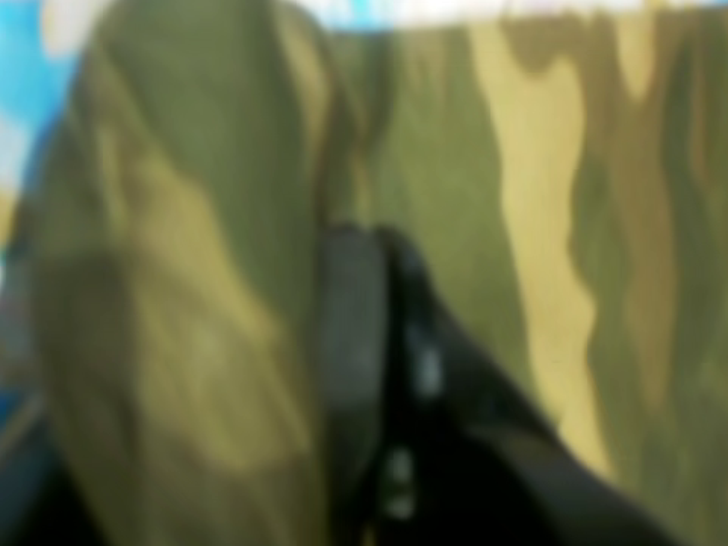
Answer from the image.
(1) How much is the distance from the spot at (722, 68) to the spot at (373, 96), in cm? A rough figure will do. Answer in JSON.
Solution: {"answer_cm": 8}
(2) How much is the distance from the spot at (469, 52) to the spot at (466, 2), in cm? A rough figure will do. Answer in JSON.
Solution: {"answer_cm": 1}
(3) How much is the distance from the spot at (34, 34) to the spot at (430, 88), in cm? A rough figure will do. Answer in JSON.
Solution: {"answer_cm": 6}
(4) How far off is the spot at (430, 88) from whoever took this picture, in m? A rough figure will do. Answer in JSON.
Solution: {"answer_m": 0.13}
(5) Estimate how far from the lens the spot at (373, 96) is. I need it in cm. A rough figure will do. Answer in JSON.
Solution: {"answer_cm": 13}
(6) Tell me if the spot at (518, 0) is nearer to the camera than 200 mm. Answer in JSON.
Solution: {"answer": true}
